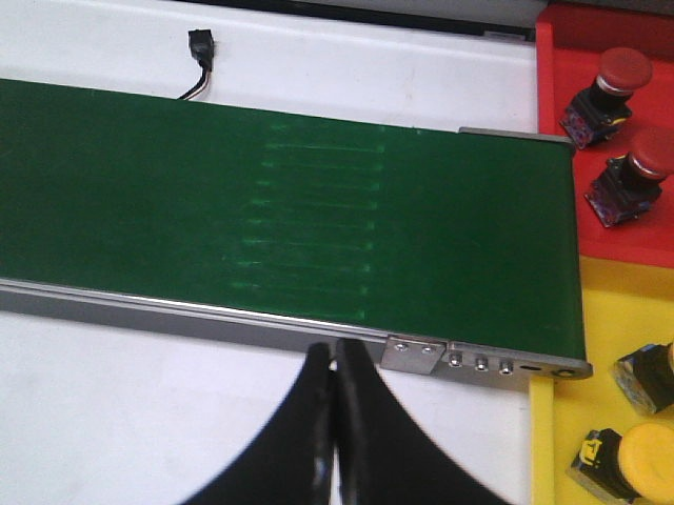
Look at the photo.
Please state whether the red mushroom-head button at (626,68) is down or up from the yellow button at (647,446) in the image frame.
Up
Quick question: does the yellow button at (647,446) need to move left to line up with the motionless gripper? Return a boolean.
True
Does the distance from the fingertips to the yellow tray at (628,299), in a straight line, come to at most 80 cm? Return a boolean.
True
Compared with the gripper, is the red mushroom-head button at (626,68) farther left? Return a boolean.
False
